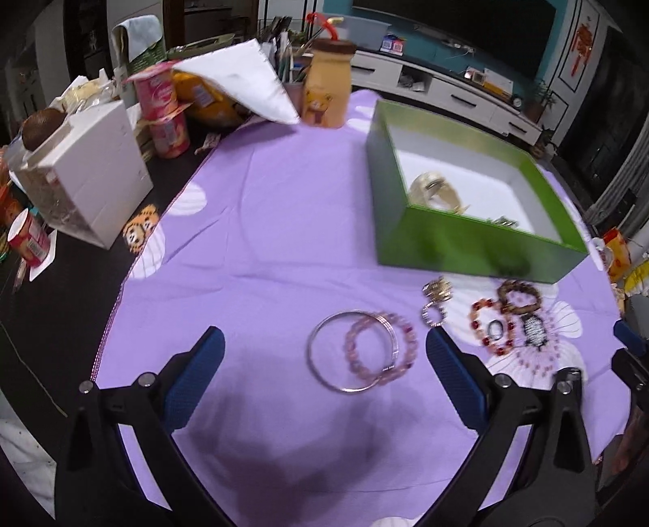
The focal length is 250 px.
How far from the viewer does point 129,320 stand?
0.497 ft

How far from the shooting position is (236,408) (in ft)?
0.44

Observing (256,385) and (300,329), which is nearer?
(256,385)

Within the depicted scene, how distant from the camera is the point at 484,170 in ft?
1.08

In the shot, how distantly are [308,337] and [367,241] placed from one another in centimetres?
10.3

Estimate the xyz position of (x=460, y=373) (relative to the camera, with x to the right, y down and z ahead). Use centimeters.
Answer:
(5.0, 4.3, 7.5)

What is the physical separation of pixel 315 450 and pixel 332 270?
0.14 metres

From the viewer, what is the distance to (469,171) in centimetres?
33.3

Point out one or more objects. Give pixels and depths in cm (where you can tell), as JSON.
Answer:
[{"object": "brown bead bracelet", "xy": [521, 295]}, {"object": "green box", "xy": [466, 247], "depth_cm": 18.3}, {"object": "silver bangle", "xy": [324, 371]}, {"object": "red bead bracelet", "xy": [489, 326]}, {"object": "pink bead bracelet", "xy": [381, 345]}, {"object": "crystal ring", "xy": [434, 314]}]

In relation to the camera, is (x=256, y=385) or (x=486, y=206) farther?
(x=486, y=206)

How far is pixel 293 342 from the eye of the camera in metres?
0.17

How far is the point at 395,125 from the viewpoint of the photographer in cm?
29.3

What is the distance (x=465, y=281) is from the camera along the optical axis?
215 mm

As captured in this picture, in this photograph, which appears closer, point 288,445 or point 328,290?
point 288,445

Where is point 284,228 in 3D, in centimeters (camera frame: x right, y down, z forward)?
(-3.6, -2.5, 22.1)

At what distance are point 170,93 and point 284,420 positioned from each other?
0.35 m

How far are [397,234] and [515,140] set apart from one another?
248.8 cm

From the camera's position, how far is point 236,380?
0.476ft
